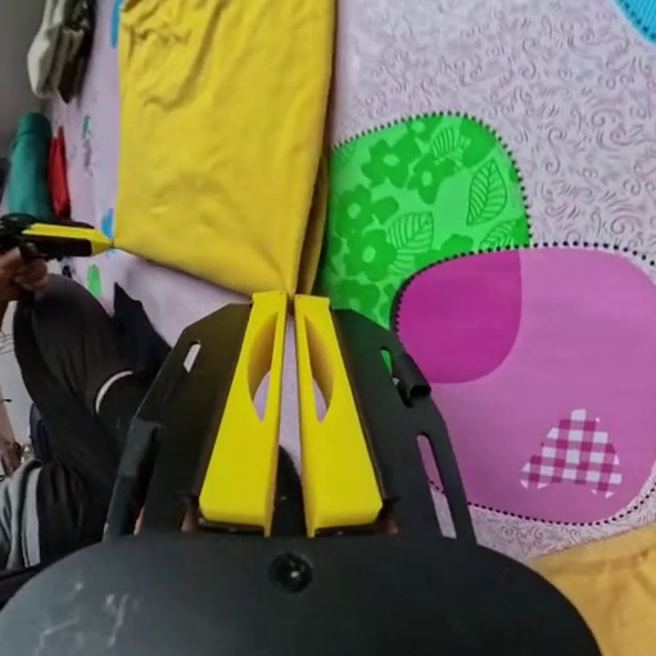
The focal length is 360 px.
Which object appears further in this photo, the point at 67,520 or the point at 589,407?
the point at 67,520

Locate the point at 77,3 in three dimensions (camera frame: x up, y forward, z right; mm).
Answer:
(729, 470, -558)

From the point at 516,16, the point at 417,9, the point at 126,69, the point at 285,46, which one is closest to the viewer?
the point at 516,16

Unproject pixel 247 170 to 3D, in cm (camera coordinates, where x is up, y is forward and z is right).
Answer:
(10.4, 22.0, -5.3)

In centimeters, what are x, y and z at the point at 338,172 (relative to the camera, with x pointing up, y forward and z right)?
(8.6, 19.0, 0.7)

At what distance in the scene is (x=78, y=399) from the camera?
0.445 meters

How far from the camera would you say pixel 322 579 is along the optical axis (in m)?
0.047

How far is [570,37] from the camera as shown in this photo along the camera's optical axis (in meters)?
0.094

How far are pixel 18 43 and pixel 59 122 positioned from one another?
1.403ft

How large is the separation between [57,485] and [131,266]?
1.119 feet

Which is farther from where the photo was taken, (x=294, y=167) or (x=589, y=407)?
(x=294, y=167)

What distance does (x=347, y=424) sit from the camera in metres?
0.078

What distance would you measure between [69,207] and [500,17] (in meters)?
1.032

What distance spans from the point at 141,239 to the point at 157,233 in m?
0.041

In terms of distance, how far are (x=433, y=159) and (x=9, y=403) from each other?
1929mm

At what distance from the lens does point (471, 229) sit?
0.149m

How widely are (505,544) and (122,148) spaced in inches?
20.41

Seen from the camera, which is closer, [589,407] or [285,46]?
[589,407]

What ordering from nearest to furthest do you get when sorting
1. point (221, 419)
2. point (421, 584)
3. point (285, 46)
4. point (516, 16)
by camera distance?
1. point (421, 584)
2. point (221, 419)
3. point (516, 16)
4. point (285, 46)

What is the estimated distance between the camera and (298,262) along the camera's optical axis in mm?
202

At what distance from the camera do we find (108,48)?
43.5cm

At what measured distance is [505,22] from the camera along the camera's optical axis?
109mm

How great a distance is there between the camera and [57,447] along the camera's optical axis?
0.461 m
